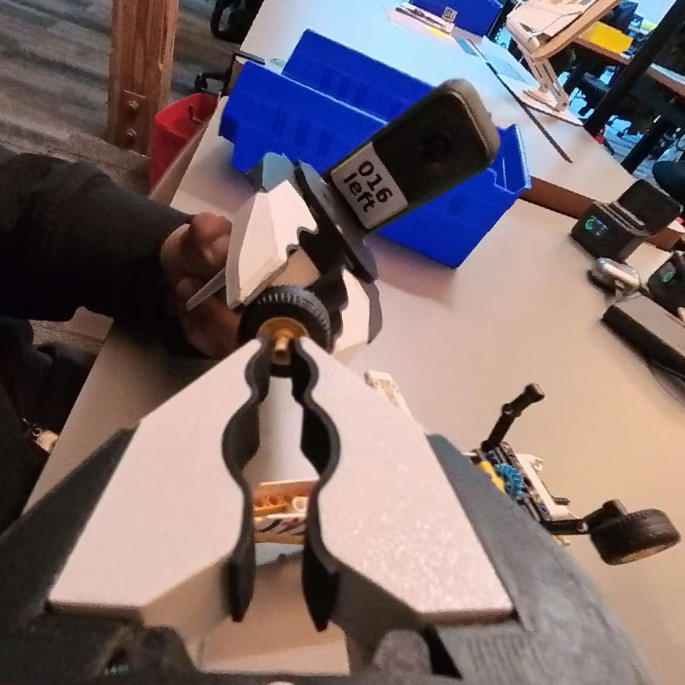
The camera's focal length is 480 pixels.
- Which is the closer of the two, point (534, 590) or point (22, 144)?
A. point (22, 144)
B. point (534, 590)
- B
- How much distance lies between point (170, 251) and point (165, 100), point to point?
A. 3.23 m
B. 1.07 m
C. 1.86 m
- C
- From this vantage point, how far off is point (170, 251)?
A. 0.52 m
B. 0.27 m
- B
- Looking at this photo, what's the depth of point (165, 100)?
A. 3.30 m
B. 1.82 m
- B
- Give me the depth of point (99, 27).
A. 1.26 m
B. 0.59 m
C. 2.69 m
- C
